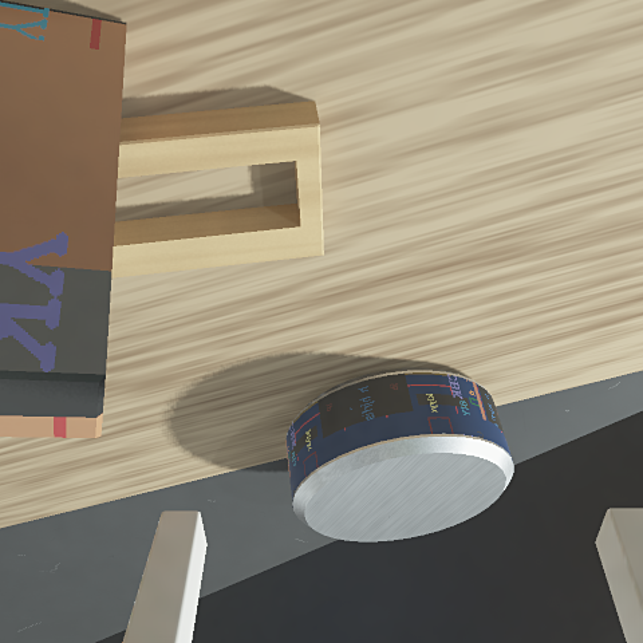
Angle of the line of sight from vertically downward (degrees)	53
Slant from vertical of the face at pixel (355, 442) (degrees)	1
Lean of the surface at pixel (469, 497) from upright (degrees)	90
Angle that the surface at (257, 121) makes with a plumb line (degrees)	0
